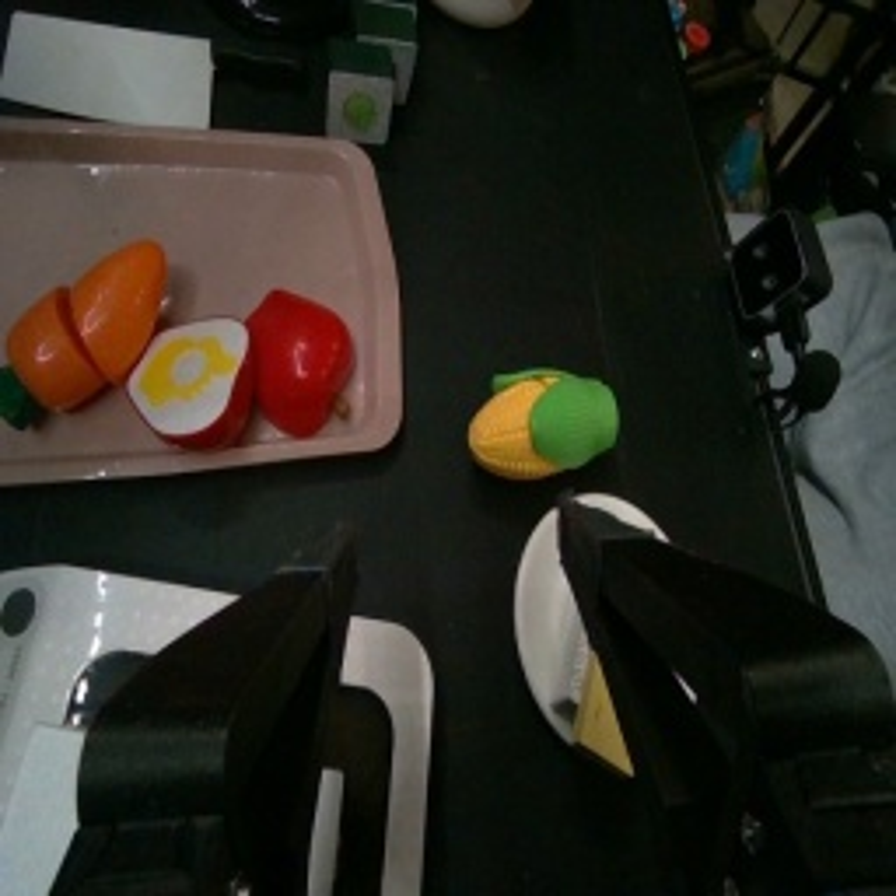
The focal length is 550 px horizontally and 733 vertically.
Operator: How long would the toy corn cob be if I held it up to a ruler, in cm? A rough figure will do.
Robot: approximately 8cm
